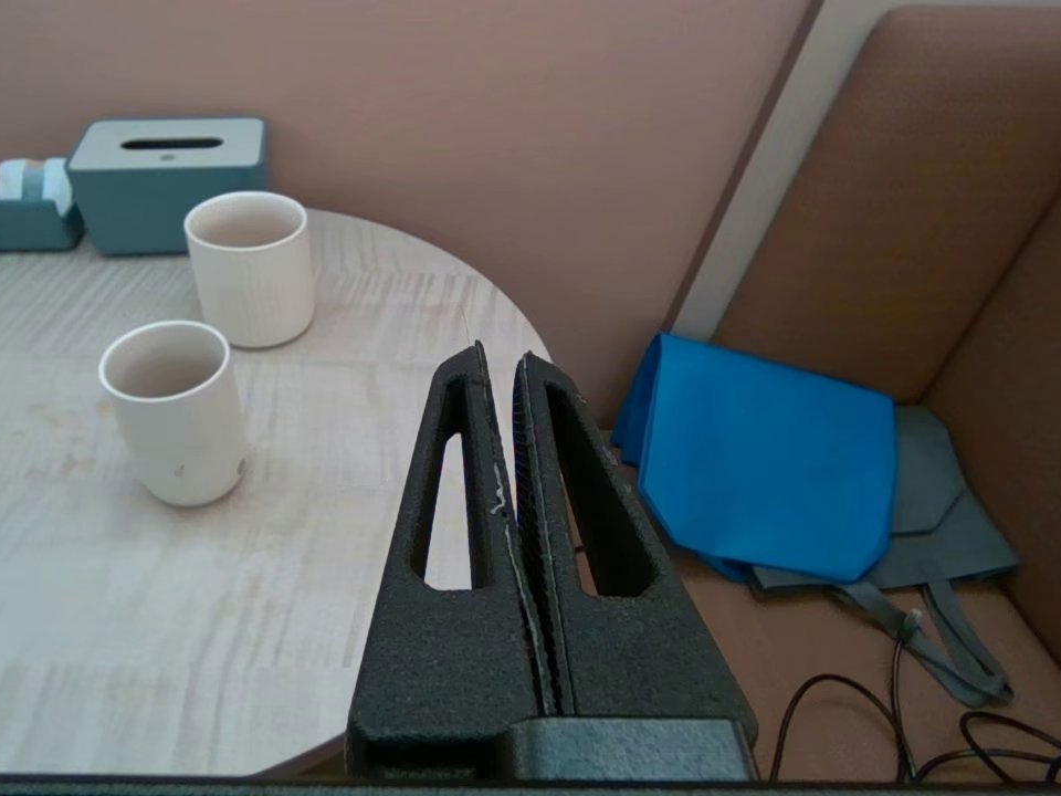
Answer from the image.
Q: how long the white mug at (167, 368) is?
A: 11.6 cm
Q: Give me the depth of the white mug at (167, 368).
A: 44.7 cm
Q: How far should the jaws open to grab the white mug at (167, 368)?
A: 6.8 cm
